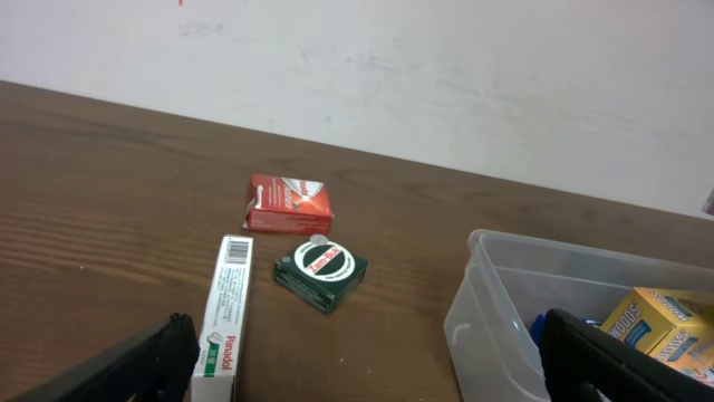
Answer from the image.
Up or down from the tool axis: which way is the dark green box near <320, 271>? In the gripper frame, pointing straight at the dark green box near <320, 271> requires the gripper to move down.
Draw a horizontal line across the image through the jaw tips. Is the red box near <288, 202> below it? No.
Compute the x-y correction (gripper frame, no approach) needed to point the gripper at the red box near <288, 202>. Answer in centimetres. The alignment correction needed for the red box near <288, 202> in gripper coordinates is 7.6cm to the left and 9.7cm down.
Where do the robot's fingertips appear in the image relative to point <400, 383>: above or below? The robot's fingertips appear above point <400, 383> in the image.
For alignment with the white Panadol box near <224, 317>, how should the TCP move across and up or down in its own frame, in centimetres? Move the gripper 8.4cm to the left and 9.2cm down.
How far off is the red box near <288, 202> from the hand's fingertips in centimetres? Estimated at 30.1cm.
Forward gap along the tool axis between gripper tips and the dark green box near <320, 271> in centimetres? Approximately 18.9cm.
